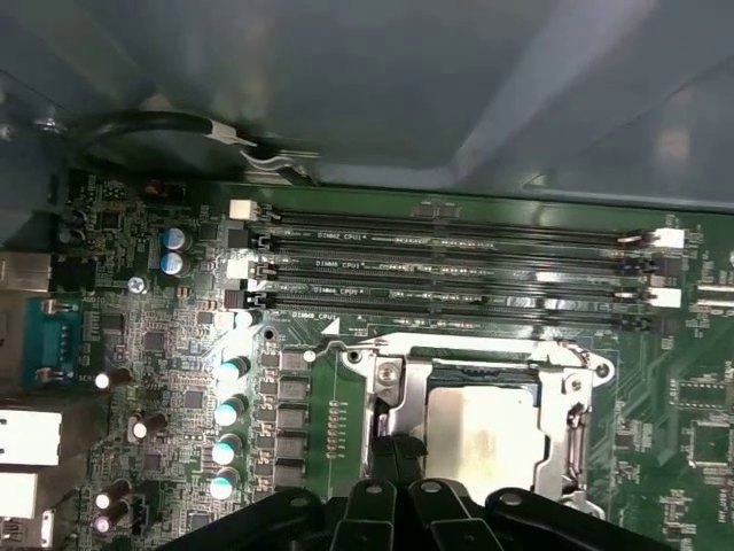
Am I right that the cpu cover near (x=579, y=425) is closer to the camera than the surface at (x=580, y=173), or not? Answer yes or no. No
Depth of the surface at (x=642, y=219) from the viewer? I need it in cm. Approximately 17.2 cm
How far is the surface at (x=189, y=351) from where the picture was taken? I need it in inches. Approximately 6.7 in
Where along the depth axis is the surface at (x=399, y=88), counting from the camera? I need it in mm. Approximately 97 mm
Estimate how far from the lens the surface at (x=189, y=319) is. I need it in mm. Approximately 169 mm
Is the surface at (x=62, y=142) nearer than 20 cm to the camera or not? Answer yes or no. Yes
